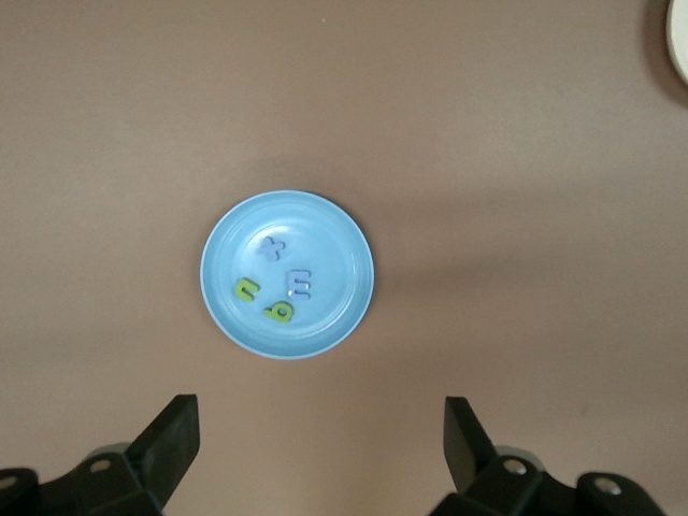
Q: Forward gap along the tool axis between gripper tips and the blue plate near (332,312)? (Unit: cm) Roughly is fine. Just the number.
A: 35
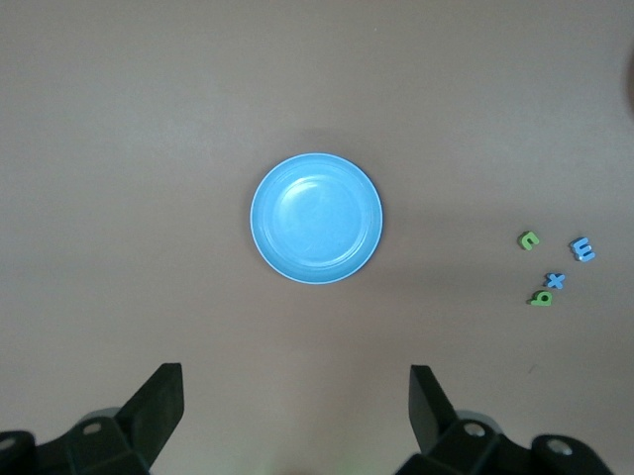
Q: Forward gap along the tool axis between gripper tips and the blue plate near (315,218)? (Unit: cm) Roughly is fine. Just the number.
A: 44
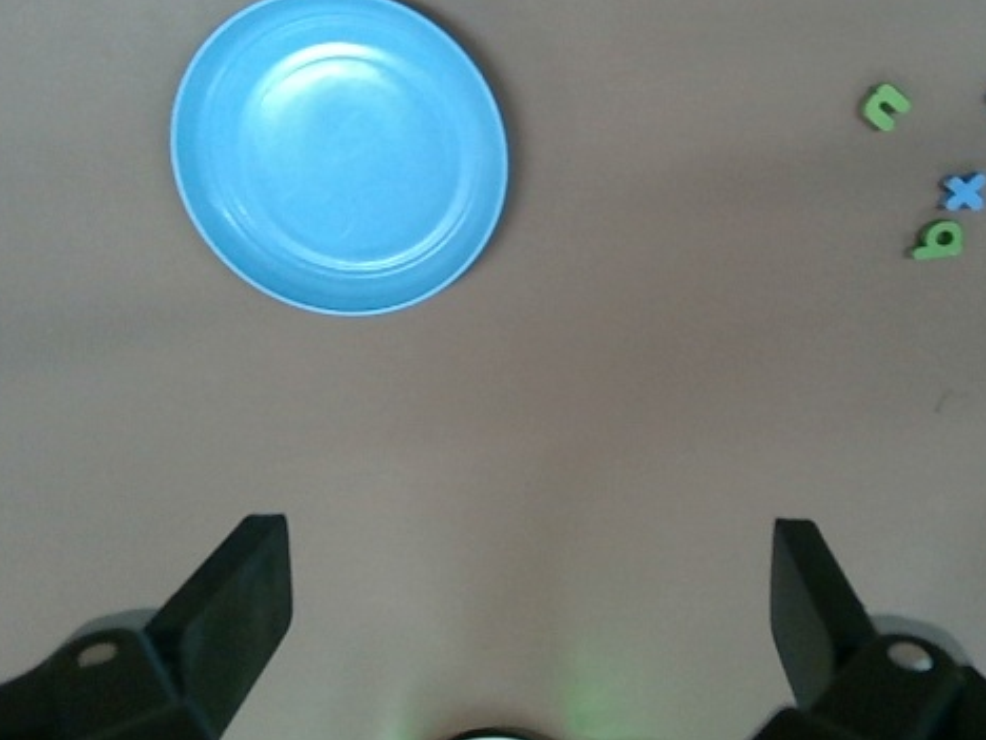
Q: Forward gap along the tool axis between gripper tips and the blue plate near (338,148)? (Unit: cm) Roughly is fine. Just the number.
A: 35
